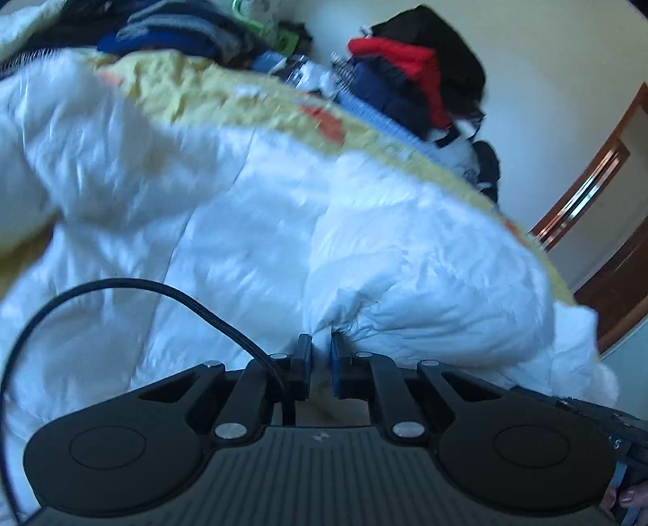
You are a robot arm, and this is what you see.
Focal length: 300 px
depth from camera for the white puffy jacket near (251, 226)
0.182 m.
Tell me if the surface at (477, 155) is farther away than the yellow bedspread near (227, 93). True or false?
True.
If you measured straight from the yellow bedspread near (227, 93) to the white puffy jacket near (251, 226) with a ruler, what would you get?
0.324 m.
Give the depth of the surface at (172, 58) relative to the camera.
0.348 m.
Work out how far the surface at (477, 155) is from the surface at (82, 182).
2.048 m.
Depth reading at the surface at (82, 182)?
0.103 m.
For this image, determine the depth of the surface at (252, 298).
0.163 m.
